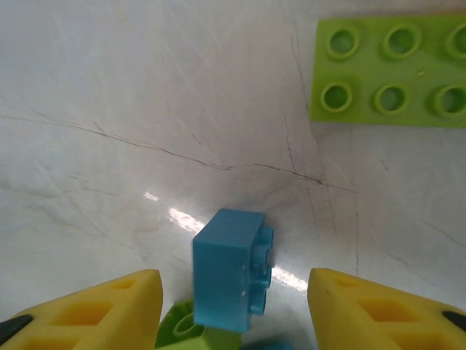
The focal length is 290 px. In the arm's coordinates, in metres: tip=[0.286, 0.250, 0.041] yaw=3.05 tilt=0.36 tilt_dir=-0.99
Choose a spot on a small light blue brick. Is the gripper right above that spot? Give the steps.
Small light blue brick: at (231, 270)
Going straight down, the gripper lands at: (234, 284)
Offset right in the image ≈ 0.000 m
Offset up in the image ≈ 0.005 m
Image right, in the arm's axes = (cos(yaw), sin(yaw)) = (cos(3.05), sin(3.05)) = (-0.996, 0.091)
Image up, in the arm's axes = (-sin(yaw), cos(yaw)) = (-0.091, -0.996)
Move = offset right × image right + offset up × image up = 0.000 × (-0.996, 0.091) + 0.005 × (-0.091, -0.996) = (0.000, -0.005) m
Target = tip + move = (0.286, 0.250) + (0.000, -0.005) = (0.286, 0.245) m
Length of the move = √(0.000² + (-0.005)²) = 0.005 m
Lined up (within 0.02 m)? 0.005 < 0.02, so yes
